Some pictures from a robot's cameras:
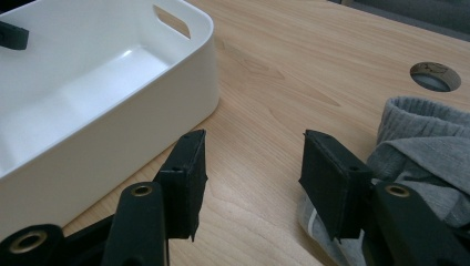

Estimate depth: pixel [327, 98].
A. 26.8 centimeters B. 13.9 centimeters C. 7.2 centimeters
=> A
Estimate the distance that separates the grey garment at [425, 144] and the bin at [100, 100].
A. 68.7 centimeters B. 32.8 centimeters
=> B
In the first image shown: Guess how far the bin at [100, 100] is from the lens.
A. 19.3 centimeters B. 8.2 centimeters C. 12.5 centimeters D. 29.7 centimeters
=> D
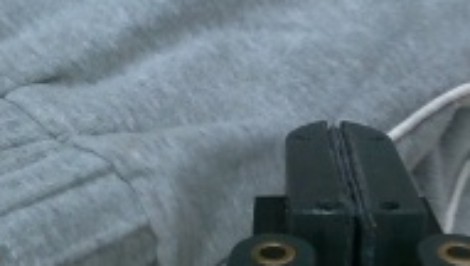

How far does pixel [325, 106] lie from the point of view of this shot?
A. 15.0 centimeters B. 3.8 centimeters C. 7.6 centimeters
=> A
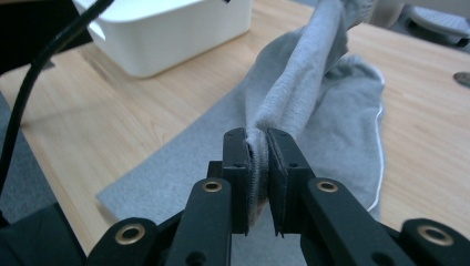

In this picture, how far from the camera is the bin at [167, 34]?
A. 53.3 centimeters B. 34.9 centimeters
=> B
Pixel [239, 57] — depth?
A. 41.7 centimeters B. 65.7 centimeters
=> A
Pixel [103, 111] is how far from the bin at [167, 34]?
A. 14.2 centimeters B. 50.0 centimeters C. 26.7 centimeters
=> A
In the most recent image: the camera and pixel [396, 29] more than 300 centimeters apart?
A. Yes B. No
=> B
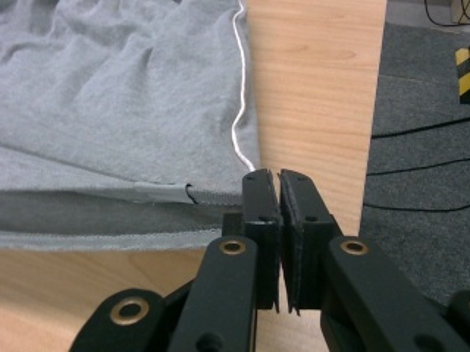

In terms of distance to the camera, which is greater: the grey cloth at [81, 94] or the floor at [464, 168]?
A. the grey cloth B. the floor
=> B
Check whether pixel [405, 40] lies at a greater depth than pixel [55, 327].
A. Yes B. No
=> A
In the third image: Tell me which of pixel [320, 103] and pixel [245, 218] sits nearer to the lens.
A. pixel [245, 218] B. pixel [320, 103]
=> A
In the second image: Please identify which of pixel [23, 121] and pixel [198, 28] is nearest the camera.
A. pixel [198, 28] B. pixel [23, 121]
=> B
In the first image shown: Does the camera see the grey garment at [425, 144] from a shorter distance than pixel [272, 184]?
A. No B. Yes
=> B
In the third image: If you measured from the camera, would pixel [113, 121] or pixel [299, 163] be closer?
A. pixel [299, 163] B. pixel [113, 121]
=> A
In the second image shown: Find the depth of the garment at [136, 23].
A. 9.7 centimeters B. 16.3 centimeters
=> B
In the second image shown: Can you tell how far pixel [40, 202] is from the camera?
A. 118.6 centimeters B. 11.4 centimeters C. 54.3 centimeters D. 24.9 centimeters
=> B
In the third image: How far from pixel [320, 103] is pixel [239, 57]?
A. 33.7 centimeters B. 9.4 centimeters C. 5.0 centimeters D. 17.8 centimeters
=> D
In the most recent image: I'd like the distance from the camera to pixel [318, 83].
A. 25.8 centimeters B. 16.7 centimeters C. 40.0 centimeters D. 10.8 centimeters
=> A
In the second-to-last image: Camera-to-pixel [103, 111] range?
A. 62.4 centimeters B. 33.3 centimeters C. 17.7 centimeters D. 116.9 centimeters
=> B
